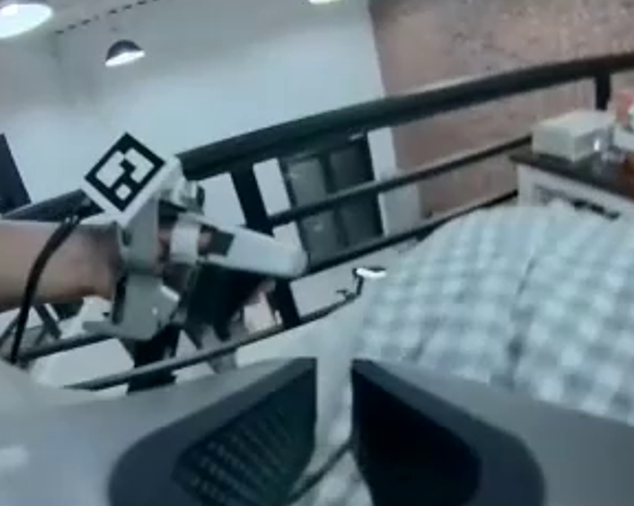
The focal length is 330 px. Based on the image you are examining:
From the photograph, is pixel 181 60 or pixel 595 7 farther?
pixel 181 60

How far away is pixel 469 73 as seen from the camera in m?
3.663

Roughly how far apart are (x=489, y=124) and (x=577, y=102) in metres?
1.383

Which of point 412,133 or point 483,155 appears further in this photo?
point 412,133

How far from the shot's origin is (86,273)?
0.257m

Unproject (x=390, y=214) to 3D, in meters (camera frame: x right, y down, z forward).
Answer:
(1.453, -0.744, 6.408)

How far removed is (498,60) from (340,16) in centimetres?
348.6

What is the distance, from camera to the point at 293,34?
16.886 feet

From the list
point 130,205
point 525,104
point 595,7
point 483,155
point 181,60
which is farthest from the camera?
point 181,60

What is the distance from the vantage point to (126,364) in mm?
2269

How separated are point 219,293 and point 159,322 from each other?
6.5 centimetres

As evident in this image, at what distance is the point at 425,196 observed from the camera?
6.068 metres

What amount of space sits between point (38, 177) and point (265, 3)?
5.100m

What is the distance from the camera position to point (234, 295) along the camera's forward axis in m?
0.307

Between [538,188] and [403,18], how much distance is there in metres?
5.176

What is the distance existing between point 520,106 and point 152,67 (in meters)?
5.591

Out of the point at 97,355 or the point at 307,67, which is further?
the point at 307,67

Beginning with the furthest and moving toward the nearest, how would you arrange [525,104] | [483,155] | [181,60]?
1. [181,60]
2. [525,104]
3. [483,155]

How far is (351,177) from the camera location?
21.776ft

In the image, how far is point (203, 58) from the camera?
493.9 cm

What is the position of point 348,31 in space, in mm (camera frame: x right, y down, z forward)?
(583, -4149, 5389)

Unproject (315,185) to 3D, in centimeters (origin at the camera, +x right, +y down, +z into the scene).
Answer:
(-2.6, -133.7, 652.9)

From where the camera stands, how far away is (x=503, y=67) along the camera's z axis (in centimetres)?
309.0
